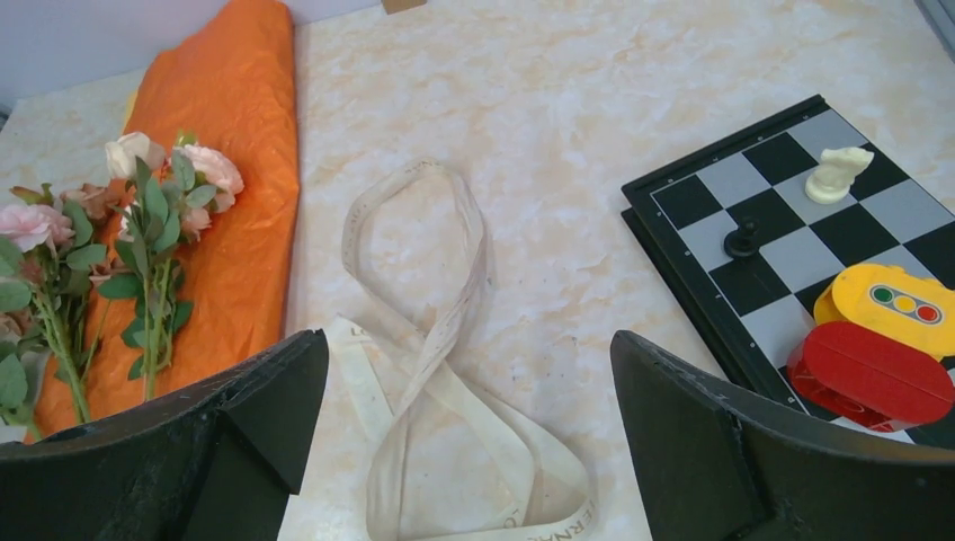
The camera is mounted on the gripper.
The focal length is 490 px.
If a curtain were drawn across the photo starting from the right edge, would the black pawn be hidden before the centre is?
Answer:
Yes.
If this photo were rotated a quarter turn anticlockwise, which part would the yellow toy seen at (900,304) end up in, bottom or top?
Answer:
Top.
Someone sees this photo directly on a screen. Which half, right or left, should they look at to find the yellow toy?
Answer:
Right.
